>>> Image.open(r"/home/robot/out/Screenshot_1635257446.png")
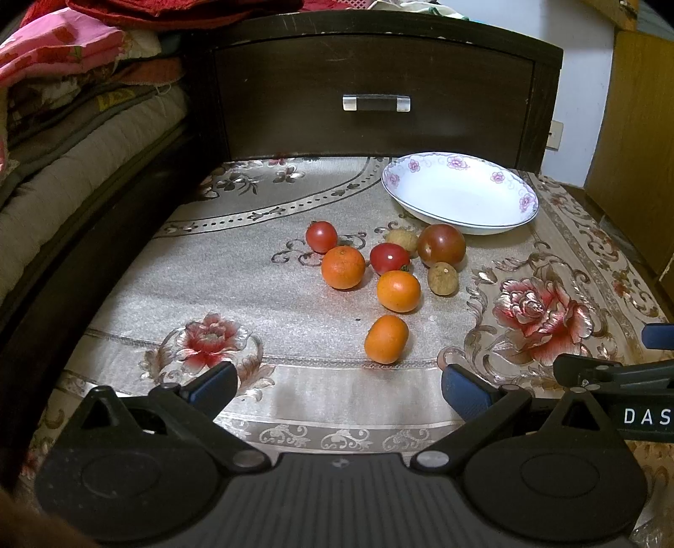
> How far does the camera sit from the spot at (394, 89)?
About 34.9 cm.
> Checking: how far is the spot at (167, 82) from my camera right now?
About 31.2 cm.
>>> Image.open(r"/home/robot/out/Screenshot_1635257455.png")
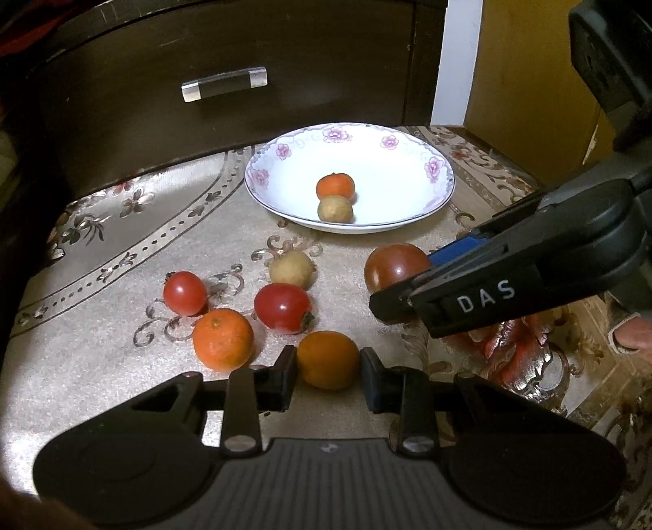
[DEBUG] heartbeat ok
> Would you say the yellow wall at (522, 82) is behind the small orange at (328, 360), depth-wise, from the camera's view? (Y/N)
Y.
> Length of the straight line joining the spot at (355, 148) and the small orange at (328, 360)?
About 24.4 cm.
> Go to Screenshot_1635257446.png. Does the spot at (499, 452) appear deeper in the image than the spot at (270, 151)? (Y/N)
N.
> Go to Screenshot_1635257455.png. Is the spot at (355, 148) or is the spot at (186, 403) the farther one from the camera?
The spot at (355, 148).
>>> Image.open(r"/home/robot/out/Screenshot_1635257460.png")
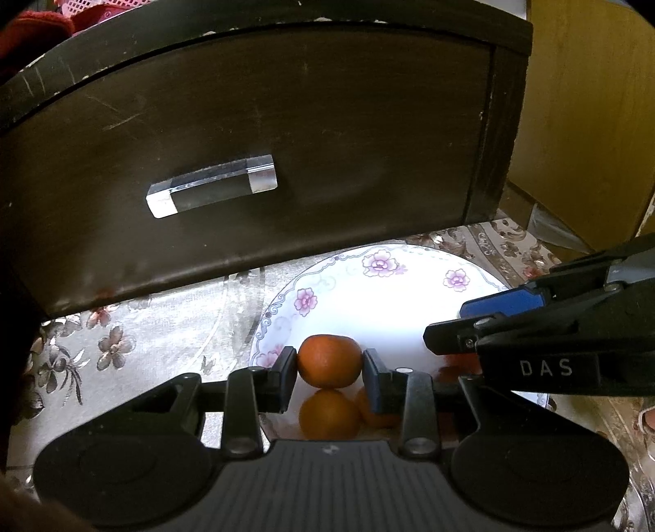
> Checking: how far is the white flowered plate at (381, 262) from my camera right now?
About 22.3 cm.
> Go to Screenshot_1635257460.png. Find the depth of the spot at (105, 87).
About 11.9 cm.
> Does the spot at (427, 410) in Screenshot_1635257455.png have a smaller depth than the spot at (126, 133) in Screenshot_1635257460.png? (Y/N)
Y.
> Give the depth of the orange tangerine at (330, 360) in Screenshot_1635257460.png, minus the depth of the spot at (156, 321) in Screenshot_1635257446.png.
-9.1 cm.
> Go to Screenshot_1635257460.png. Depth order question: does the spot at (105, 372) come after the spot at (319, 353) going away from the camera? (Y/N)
Y.
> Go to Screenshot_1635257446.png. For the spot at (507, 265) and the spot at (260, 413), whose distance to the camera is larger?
The spot at (507, 265).
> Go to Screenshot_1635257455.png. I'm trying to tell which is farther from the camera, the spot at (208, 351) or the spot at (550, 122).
The spot at (550, 122).
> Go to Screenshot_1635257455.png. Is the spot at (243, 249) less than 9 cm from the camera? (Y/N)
N.
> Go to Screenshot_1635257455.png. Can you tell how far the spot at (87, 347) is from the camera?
About 16.2 cm.
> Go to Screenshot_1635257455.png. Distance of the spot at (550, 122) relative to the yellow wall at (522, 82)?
About 13.9 cm.
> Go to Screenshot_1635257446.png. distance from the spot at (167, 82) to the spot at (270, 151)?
About 19.5 cm.
